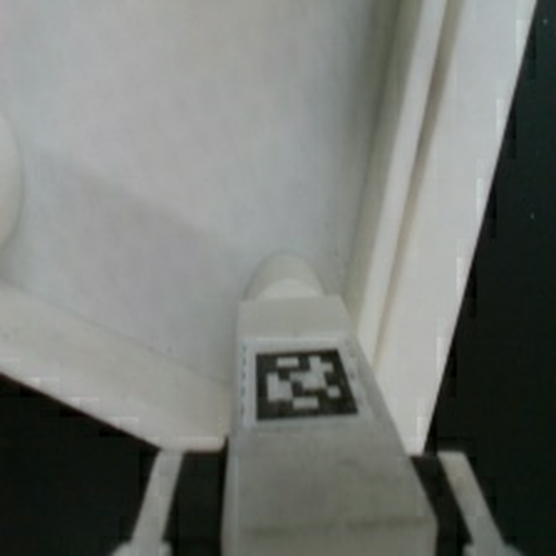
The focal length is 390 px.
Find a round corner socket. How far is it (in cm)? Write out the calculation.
Position in the image: (281, 276)
Edge pixels: (253, 278), (315, 274)
Size in pixels = √((315 − 253)² + (278 − 274)²) = 62 px
True size ≈ 2.3 cm
Distance from the camera = focal length × true size ÷ size in pixels = 390 × 2.3 ÷ 62 = 14.5 cm
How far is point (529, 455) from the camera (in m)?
0.164
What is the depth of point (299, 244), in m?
0.145
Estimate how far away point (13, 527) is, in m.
0.156
